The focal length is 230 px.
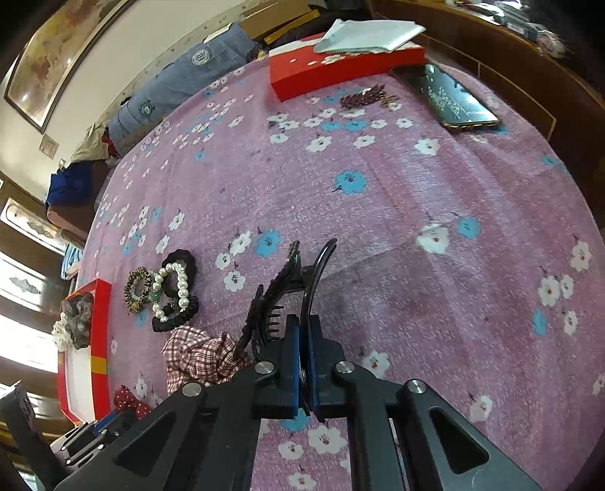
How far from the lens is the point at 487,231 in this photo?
12.7 centimetres

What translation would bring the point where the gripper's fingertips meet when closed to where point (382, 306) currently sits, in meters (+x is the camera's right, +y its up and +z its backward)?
(0.054, 0.006, -0.014)

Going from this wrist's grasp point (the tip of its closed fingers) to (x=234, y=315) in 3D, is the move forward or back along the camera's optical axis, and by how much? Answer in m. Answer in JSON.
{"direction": "forward", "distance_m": 0.053}

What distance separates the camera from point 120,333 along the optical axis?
23.9cm

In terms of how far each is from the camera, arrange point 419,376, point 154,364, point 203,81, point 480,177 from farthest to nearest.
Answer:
point 203,81
point 154,364
point 480,177
point 419,376

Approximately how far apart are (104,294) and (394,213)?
407 millimetres

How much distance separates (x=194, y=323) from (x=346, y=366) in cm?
16.5

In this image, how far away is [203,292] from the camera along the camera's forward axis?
203 millimetres

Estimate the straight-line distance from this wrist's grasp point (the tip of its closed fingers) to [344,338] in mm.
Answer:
36

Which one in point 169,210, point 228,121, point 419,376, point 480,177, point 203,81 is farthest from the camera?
point 203,81

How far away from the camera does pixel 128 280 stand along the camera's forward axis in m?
0.245

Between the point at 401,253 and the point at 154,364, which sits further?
the point at 154,364

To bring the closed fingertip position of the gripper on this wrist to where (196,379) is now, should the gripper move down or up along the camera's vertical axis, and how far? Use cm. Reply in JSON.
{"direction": "down", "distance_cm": 4.8}

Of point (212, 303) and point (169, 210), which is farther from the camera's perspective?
point (169, 210)

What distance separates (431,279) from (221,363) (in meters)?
0.151

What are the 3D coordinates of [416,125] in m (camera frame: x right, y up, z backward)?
(0.118, 0.137, -0.183)

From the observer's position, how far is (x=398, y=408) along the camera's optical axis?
6.1cm

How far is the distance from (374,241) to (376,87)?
20.8cm

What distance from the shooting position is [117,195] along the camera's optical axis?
0.426m

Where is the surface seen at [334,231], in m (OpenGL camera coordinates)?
(0.028, 0.022, -0.176)

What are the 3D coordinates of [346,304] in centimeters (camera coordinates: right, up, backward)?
(3.2, -3.0, -15.2)

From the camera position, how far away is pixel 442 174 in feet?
0.512

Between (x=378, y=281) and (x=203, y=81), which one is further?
(x=203, y=81)

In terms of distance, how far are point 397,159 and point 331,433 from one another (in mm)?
221

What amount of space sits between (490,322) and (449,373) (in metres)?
0.043

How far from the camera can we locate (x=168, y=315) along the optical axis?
0.674 feet

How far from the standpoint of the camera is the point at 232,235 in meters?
0.215
